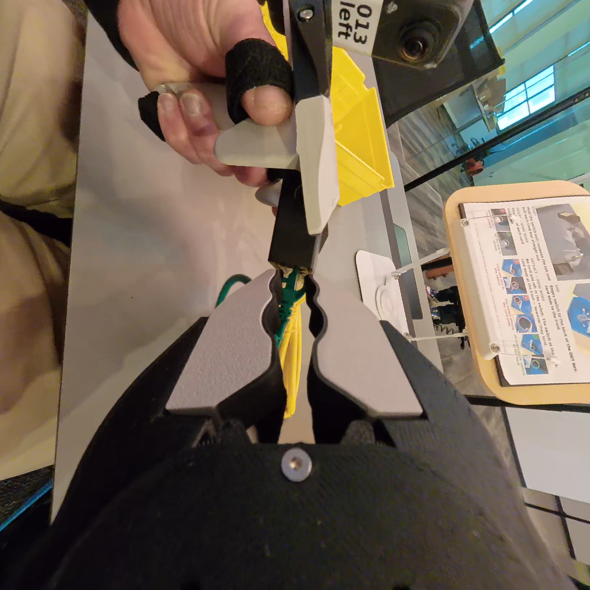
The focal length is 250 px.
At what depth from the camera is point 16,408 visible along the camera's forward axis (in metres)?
0.189

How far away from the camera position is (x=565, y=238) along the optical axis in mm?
385

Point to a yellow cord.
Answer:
(292, 367)

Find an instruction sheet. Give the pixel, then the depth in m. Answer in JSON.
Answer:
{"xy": [517, 287], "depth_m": 0.372}

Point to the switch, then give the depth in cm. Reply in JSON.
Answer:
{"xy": [295, 233], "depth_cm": 12.6}

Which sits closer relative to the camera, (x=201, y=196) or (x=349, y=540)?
(x=349, y=540)

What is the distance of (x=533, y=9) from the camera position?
4.107 metres

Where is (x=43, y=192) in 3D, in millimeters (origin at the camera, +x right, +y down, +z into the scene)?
(-259, -106, 255)

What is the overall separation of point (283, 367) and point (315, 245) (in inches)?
3.25

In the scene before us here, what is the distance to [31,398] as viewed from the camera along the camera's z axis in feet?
0.646

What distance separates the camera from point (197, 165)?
288 millimetres

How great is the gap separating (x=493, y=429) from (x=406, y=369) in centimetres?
440.2

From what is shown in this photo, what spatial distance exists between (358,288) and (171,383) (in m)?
0.431

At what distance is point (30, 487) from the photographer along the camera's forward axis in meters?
0.585

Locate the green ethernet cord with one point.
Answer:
(287,295)

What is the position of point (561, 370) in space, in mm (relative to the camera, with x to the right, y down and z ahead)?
(369, 104, 342)

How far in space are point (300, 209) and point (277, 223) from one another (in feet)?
0.045

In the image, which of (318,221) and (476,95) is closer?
(318,221)

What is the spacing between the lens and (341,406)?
6.8 centimetres

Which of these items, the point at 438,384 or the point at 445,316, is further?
the point at 445,316

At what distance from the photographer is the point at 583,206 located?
396 mm
